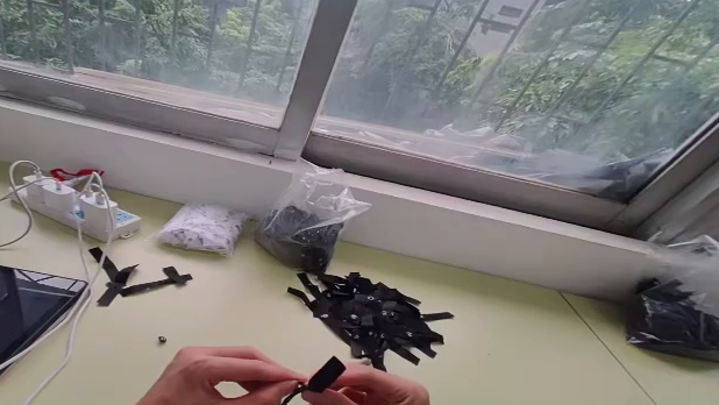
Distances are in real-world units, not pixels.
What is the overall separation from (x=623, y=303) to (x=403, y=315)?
1.639 feet

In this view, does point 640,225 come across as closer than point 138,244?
No

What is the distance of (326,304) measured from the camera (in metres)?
0.490

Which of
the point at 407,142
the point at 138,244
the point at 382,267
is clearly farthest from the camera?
the point at 407,142

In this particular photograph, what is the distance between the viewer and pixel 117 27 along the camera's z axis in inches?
151.73

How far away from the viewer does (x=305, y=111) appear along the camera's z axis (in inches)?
24.05

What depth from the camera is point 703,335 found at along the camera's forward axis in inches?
25.78

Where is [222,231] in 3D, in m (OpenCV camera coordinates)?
(-0.213, 0.060, 0.536)

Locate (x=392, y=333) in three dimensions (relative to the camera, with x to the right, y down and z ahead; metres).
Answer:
(0.040, 0.223, 0.476)

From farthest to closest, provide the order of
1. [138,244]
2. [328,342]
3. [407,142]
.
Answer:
1. [407,142]
2. [138,244]
3. [328,342]

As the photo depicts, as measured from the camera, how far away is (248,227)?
1.999ft

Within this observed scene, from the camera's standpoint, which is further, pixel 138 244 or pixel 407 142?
pixel 407 142

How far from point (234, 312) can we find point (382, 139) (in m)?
0.656

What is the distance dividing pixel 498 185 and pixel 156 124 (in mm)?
703

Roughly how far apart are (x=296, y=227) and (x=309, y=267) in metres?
0.113

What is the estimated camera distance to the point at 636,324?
0.688 metres

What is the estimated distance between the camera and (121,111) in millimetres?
617

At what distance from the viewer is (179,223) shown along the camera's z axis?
0.519 m

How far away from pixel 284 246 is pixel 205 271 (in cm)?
12.3

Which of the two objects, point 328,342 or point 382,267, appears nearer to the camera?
point 328,342

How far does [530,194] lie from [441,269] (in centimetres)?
27.5

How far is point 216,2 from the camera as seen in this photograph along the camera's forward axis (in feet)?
15.857

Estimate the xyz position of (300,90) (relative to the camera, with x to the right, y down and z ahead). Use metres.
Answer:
(-0.099, -0.240, 0.592)
